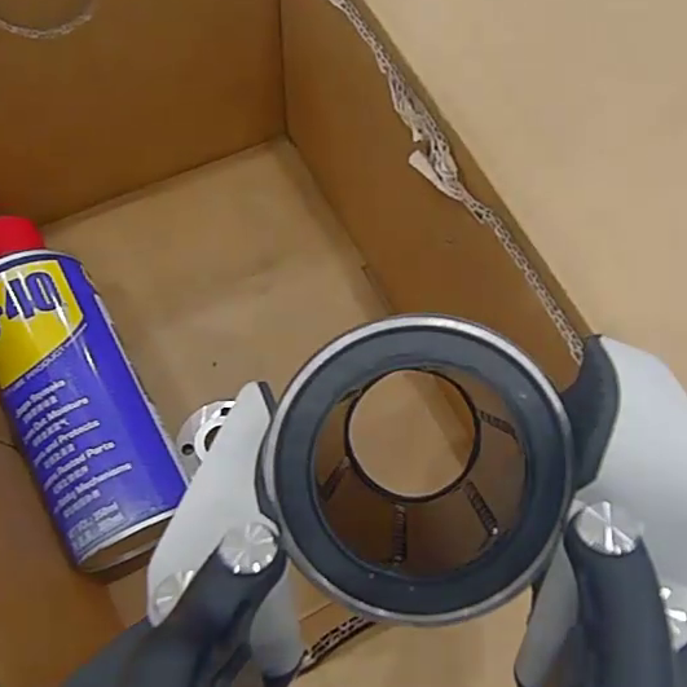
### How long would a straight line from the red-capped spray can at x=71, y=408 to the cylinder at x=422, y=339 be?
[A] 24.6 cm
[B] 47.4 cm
[A] 24.6 cm

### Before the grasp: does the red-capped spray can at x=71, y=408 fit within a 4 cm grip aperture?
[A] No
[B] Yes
[A] No

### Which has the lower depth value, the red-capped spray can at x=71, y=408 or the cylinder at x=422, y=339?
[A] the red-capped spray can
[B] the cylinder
[B] the cylinder

